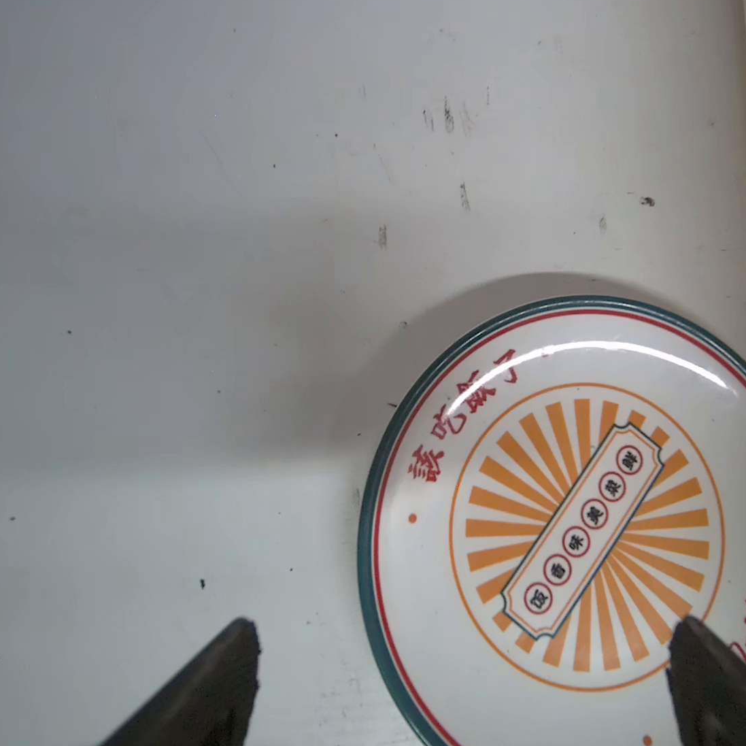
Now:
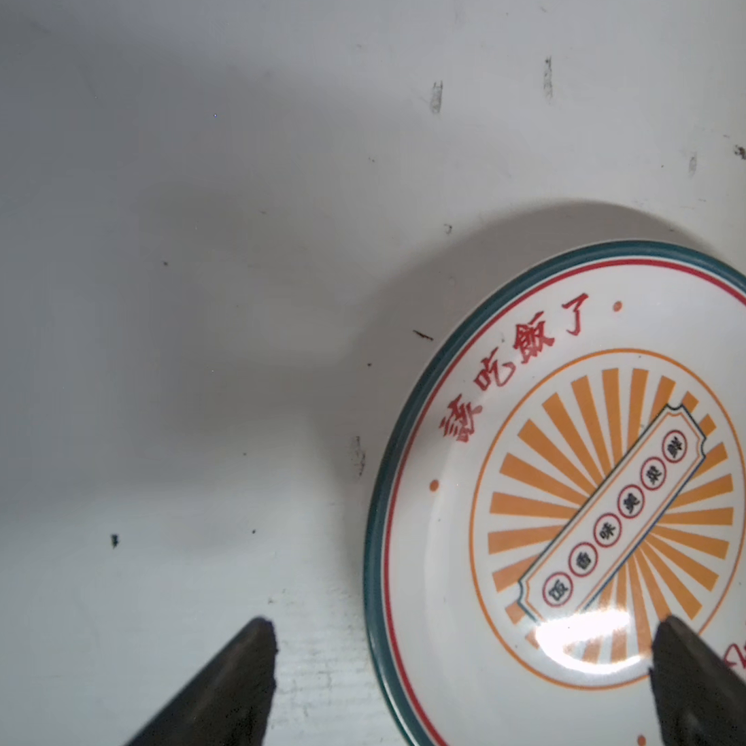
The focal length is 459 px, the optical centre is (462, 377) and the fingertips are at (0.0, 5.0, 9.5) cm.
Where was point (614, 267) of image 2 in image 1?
[533, 323]
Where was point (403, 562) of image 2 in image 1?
[394, 583]
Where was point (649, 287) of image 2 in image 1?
[570, 332]
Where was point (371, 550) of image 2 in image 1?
[363, 574]
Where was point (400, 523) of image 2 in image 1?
[386, 551]
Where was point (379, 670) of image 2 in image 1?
[384, 675]
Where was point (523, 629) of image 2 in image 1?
[512, 635]
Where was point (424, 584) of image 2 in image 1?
[415, 600]
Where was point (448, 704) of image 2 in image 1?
[453, 707]
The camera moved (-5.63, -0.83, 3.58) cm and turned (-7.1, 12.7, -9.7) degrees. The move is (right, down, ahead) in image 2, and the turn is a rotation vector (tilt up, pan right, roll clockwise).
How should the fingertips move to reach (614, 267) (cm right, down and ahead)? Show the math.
Match in image 1: (533, 323)
Lens distortion: small
With the camera's turn undone = (533, 323) rotated by (7.1, -12.7, 9.7) degrees = (444, 270)
Parallax in x = 444 − 614 = -170 px
Pixels from centre = 444 − 462 = -18 px
Depth = (focal length × move right − pixels from centre × move ahead) / parallax = (459 × (-5.63) − (-18) × 3.58) / (-170) = (-2584.17 − (-64.44)) / (-170) = -2519.73 / (-170) = 14.8 cm
Right of the camera ≈ 4.9 cm
Down from the camera ≈ -3.3 cm
Offset = (right, down, depth) − fingertips = (4.9, -3.3, 14.8) − (0.0, 5.0, 9.5) = (4.9, -8.3, 5.3) cm
If I closed now, would that point be between the fingertips? no
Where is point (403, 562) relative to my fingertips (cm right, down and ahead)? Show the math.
Match in image 1: (394, 583)
Lens distortion: small
With the camera's turn undone = (394, 583) rotated by (7.1, -12.7, 9.7) degrees = (260, 506)
Parallax in x = 260 − 403 = -143 px
Pixels from centre = 260 − 462 = -202 px
Depth = (focal length × move right − pixels from centre × move ahead) / parallax = (459 × (-5.63) − (-202) × 3.58) / (-143) = (-2584.17 − (-723.16)) / (-143) = -1861.01 / (-143) = 13.0 cm
Right of the camera ≈ -1.7 cm
Down from the camera ≈ 4.9 cm
Offset = (right, down, depth) − fingertips = (-1.7, 4.9, 13.0) − (0.0, 5.0, 9.5) = (-1.7, -0.1, 3.5) cm
If I closed now, would that point be between the fingertips? no
